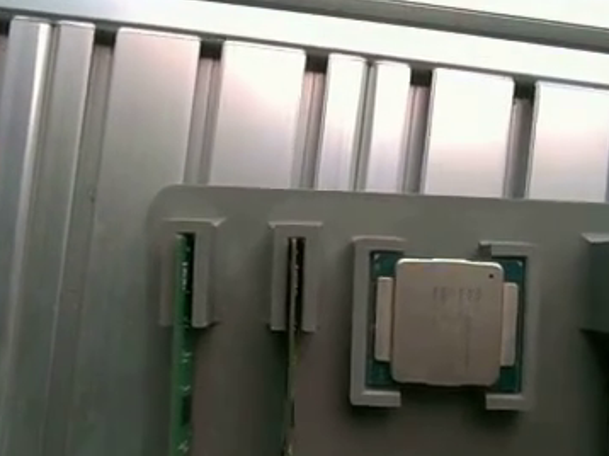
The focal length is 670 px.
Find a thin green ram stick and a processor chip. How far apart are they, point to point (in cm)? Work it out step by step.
Thin green ram stick: pixel (179, 438), depth ≈ 21.9 cm
Processor chip: pixel (448, 300), depth ≈ 22.9 cm
Gap across the image ≈ 10.1 cm
Depth gap = 22.9 - 21.9 = 1.0 cm
Distance = √(gap across the image² + depth gap²) = √(10.1² + 1.0²) = 10.1 cm
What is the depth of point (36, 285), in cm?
24.6
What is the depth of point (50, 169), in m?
0.247
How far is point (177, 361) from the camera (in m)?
0.216
